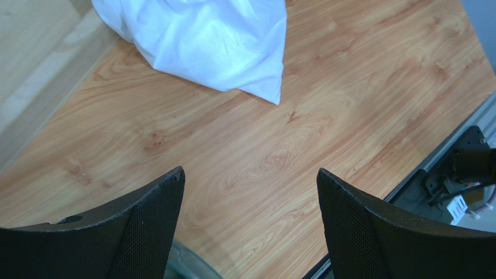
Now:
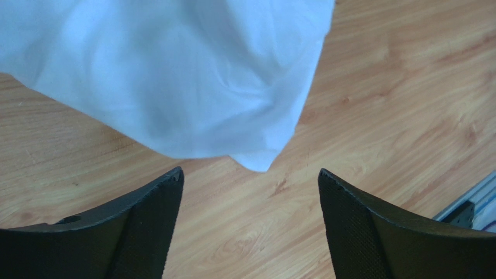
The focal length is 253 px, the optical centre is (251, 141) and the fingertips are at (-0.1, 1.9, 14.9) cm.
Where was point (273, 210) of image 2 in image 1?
[293, 133]
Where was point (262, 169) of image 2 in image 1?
[274, 100]
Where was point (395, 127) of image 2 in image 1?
[364, 70]
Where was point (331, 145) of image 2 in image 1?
[318, 86]
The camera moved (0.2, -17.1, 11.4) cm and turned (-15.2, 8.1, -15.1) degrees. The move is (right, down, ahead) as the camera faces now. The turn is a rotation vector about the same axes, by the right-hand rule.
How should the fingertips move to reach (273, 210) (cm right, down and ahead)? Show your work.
Same point in image 1: (293, 133)
Lens distortion: small
With the camera's turn undone = (293, 133) rotated by (15.2, -8.1, 15.1) degrees = (268, 72)
Shift in y = 72 − 210 = -138 px
Pixels from centre = 72 − 141 = -69 px
Depth = (focal length × move down − pixels from centre × move ahead) / shift = (253 × (-17.1) − (-69) × 11.4) / (-138) = (-4326.3 − (-786.6)) / (-138) = -3539.7 / (-138) = 25.6 cm
Right of the camera = (x − centre x) × depth / focal length = (273 − 251) × 25.6 / 253 = 2.2 cm
Down from the camera = (y − centre y) × depth / focal length = (210 − 141) × 25.6 / 253 = 7.0 cm
From the fingertips = (right, down, depth) − fingertips = (2.2, 7.0, 25.6) − (-0.1, 1.9, 14.9) = (2.3, 5.1, 10.7) cm
Would closing now pinch that exact spot? no
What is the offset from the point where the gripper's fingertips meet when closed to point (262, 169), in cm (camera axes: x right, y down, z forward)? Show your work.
Same point in image 1: (274, 100)
Lens distortion: small
With the camera's turn undone = (274, 100) rotated by (15.2, -8.1, 15.1) degrees = (259, 31)
Shift in y = 31 − 169 = -138 px
Pixels from centre = 31 − 141 = -110 px
Depth = (focal length × move down − pixels from centre × move ahead) / shift = (253 × (-17.1) − (-110) × 11.4) / (-138) = (-4326.3 − (-1254)) / (-138) = -3072.3 / (-138) = 22.3 cm
Right of the camera = (x − centre x) × depth / focal length = (262 − 251) × 22.3 / 253 = 1.0 cm
Down from the camera = (y − centre y) × depth / focal length = (169 − 141) × 22.3 / 253 = 2.5 cm
From the fingertips = (right, down, depth) − fingertips = (1.0, 2.5, 22.3) − (-0.1, 1.9, 14.9) = (1.1, 0.6, 7.4) cm
Would closing now pinch that exact spot? no
